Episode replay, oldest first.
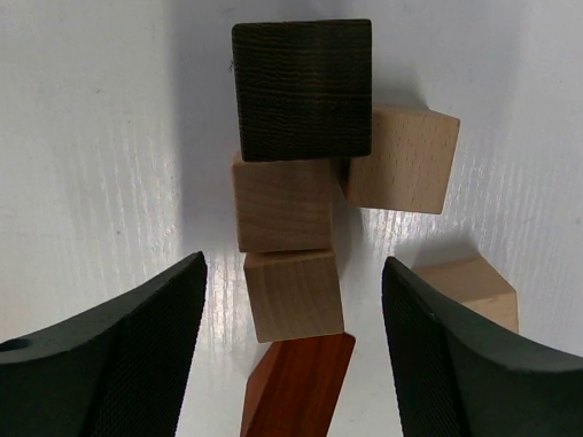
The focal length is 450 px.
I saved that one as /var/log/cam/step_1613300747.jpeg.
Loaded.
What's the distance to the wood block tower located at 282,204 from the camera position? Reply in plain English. Around 134 millimetres.
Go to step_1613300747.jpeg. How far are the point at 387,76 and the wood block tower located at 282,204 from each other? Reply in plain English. My estimate is 59 millimetres.
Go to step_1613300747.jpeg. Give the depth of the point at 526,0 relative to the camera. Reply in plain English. 143 millimetres or so.
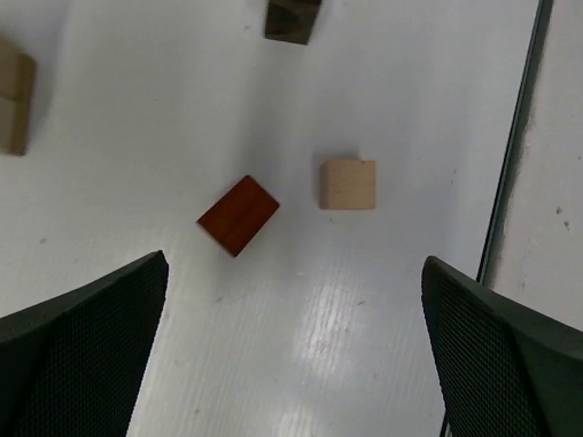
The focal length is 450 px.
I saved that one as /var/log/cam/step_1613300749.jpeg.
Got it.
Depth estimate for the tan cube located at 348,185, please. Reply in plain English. The camera is 269 millimetres from the tan cube located at 348,185.
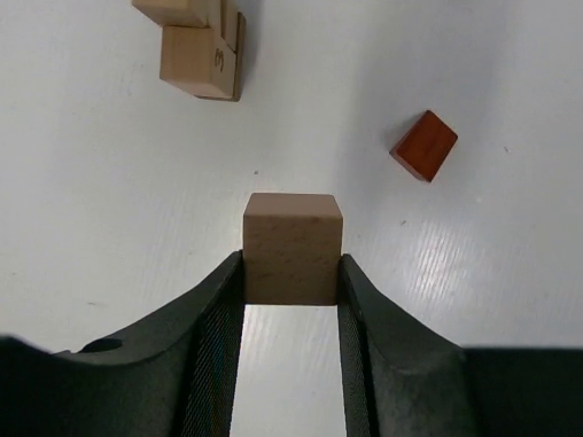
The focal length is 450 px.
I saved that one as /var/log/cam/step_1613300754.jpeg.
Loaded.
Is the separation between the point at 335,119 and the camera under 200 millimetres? nope
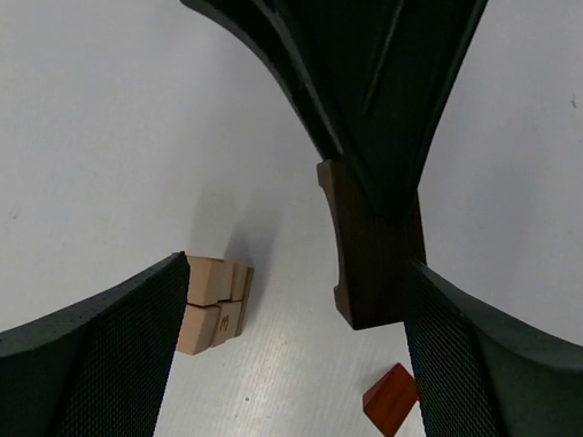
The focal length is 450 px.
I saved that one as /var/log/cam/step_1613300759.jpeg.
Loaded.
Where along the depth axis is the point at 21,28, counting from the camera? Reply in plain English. Maybe 467 millimetres.
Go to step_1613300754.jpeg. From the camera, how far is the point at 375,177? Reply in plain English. 321 millimetres, roughly.
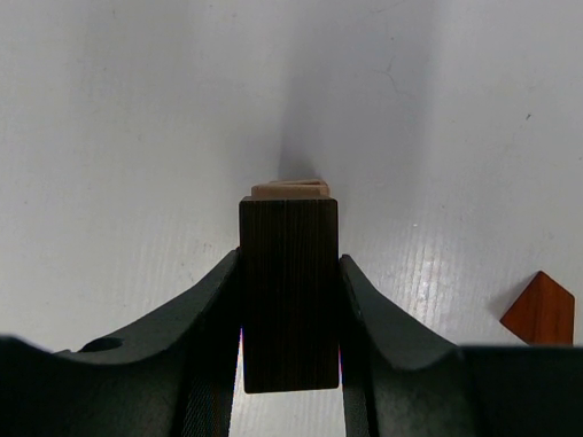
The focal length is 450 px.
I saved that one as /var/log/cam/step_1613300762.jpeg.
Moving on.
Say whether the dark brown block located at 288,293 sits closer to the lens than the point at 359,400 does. nope
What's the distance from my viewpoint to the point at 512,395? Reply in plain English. Around 32 millimetres.
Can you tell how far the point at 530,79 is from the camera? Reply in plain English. Looks like 262 millimetres.
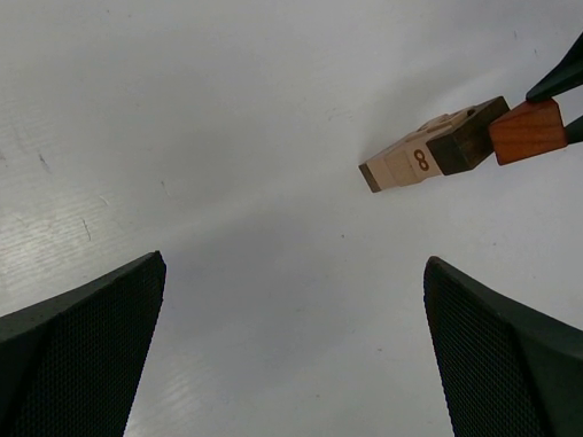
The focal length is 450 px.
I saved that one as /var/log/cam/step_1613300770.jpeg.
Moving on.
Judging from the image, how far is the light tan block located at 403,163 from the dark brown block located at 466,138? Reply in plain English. I get 69 millimetres.
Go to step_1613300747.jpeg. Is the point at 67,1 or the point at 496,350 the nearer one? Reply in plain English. The point at 496,350, it seems.
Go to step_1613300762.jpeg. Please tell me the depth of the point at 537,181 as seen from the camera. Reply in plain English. 268 millimetres from the camera.
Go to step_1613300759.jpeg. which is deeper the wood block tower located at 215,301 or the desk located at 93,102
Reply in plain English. I'd go with the desk.
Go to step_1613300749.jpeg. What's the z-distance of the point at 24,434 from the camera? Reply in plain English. The camera is 79 millimetres from the point at 24,434.
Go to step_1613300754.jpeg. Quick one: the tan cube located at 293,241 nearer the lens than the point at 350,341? nope
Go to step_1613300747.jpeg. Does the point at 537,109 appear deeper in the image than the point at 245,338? nope
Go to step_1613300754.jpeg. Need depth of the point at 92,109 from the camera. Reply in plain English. 336 millimetres or so.
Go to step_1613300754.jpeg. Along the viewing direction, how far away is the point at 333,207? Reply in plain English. The camera is 149 millimetres from the point at 333,207.
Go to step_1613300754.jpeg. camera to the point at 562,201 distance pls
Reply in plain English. Around 310 millimetres.
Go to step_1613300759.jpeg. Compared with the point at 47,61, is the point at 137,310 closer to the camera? yep
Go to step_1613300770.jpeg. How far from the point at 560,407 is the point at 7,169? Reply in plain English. Roughly 359 millimetres.
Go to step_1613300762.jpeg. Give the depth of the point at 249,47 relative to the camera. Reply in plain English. About 264 millimetres from the camera.
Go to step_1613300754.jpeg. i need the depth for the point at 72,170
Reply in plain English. The point at 72,170 sits about 343 millimetres away.
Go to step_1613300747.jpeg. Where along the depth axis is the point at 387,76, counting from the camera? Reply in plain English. That's 151 millimetres.
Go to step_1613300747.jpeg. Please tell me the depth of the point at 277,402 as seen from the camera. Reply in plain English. Somewhere near 167 millimetres.
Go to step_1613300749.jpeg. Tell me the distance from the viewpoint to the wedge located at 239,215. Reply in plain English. Close to 269 millimetres.
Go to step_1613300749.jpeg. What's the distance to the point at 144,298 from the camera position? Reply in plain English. Its depth is about 132 millimetres.
